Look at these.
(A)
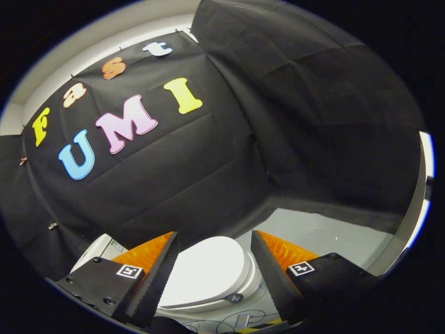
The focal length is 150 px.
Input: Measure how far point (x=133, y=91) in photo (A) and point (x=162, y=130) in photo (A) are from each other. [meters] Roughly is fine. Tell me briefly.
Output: 0.41 m
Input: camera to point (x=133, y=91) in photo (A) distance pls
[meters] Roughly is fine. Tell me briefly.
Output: It's 0.75 m away.
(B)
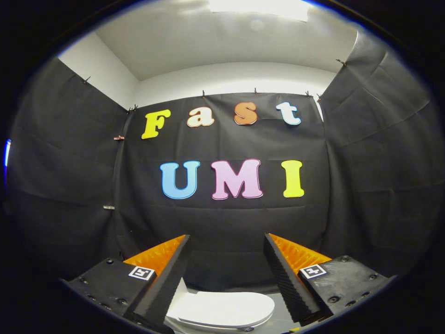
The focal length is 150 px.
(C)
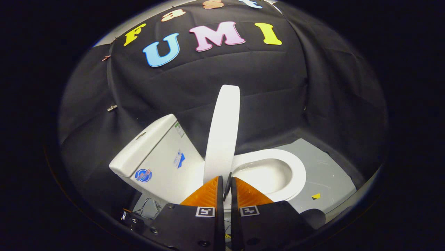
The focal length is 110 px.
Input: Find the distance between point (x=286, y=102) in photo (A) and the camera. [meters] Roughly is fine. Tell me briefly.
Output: 0.70 m.
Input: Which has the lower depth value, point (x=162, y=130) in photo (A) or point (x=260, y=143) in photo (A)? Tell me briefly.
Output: Point (x=162, y=130) in photo (A) is closer.
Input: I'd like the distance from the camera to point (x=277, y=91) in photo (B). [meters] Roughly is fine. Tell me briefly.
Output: Estimated at 1.31 m.
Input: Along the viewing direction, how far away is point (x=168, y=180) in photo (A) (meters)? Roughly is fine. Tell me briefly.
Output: Roughly 0.90 m from the viewpoint.
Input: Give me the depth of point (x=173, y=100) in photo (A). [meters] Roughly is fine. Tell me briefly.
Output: Maybe 0.86 m.
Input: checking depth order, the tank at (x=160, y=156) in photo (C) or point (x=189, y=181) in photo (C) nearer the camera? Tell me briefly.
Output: The tank at (x=160, y=156) in photo (C) is closer to the camera.
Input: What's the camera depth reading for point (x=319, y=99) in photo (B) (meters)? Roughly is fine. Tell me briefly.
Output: Depth: 1.15 m.
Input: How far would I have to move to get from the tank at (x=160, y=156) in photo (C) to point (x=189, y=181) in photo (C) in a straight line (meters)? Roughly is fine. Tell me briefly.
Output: About 0.21 m apart.
